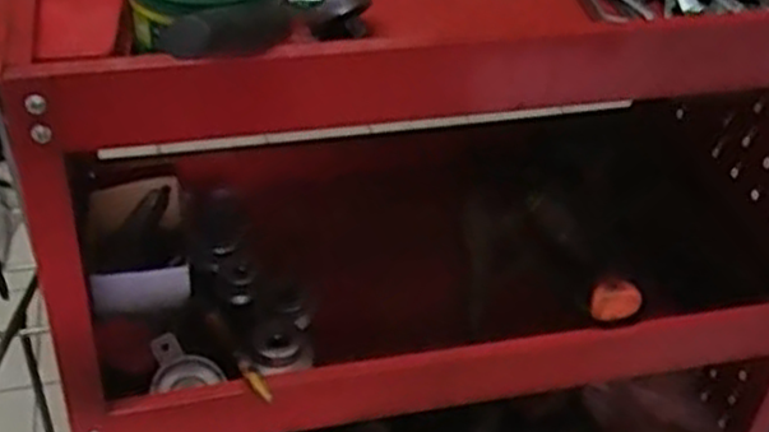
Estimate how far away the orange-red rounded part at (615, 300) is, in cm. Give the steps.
Edge pixels: (589, 300), (642, 300)
Actual size ≈ 4.5 cm
Apparent size = 642 - 589 = 53 px
Focal length ≈ 940 px
Depth = focal length * actual size / apparent size = 940 * 4.5 / 53 = 79.8 cm
